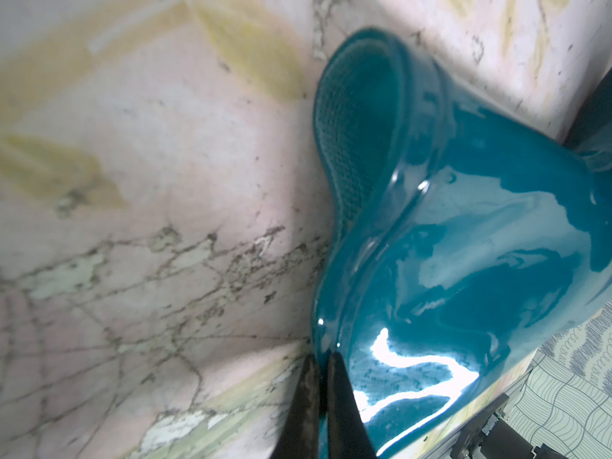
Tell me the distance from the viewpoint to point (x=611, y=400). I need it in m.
0.482 meters
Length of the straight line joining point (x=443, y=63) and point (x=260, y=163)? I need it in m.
0.081 meters
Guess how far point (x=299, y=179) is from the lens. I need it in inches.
3.2 inches
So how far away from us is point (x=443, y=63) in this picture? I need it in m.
0.094 meters
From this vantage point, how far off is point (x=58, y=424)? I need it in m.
0.073 meters
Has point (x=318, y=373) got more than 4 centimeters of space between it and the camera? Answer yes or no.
yes
